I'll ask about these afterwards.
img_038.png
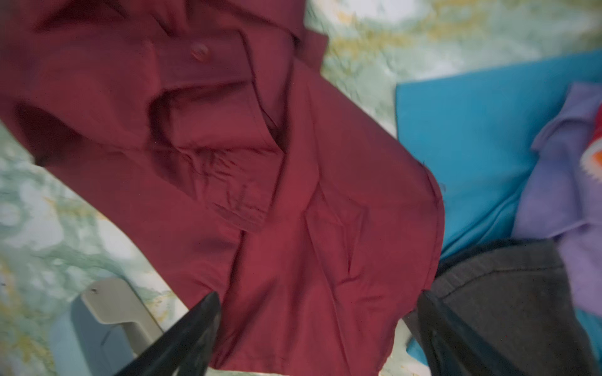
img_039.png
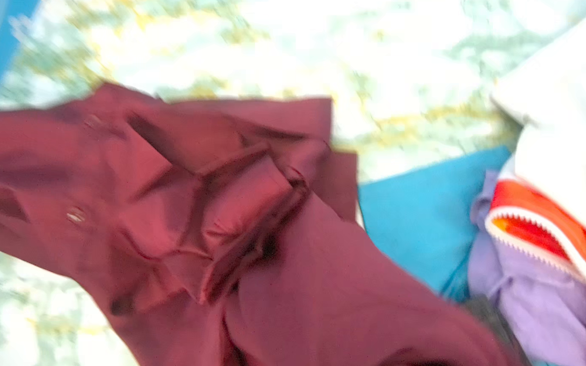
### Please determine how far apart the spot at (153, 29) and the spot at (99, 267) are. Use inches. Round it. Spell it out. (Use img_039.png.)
eleven inches

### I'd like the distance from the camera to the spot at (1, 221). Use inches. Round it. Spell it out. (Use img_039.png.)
twelve inches

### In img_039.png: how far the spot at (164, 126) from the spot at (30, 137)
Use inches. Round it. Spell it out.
five inches

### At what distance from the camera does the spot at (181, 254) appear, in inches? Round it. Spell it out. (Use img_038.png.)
eight inches

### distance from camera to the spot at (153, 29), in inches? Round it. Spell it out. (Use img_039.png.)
fifteen inches

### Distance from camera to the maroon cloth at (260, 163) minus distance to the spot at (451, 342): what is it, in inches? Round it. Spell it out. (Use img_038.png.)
four inches

